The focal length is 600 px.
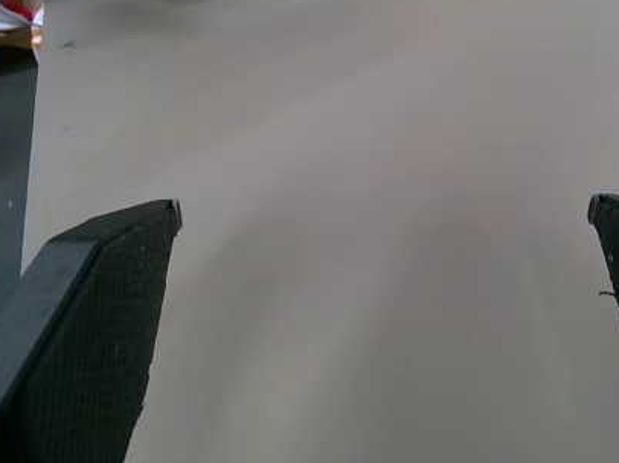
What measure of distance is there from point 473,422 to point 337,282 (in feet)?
0.149

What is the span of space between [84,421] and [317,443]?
5.6cm

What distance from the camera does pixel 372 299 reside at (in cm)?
14.1

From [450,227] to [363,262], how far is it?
1.00 inches

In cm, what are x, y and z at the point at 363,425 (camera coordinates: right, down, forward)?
(1.0, 3.7, 11.8)

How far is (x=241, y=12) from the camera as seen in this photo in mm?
266

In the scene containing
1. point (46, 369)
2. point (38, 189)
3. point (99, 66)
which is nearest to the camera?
point (46, 369)

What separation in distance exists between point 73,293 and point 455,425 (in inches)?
3.05

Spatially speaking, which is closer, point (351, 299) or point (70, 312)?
point (70, 312)

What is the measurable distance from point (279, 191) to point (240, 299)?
0.042 m

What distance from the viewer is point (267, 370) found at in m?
0.127

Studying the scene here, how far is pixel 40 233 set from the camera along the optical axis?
0.542 feet

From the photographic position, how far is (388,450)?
11.4 cm

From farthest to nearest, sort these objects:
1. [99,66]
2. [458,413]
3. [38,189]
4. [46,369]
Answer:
[99,66], [38,189], [458,413], [46,369]

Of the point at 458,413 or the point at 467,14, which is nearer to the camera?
the point at 458,413

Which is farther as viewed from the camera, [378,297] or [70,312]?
[378,297]

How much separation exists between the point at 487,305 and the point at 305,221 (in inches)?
2.08

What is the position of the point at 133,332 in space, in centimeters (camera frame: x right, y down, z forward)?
(-2.4, 1.4, 8.5)

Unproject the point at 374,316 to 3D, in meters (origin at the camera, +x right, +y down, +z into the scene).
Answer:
(0.015, 0.019, 0.137)

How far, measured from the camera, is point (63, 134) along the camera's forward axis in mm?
203

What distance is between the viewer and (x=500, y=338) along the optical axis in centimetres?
12.7

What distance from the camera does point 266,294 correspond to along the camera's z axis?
14.2cm

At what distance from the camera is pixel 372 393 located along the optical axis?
0.123 m
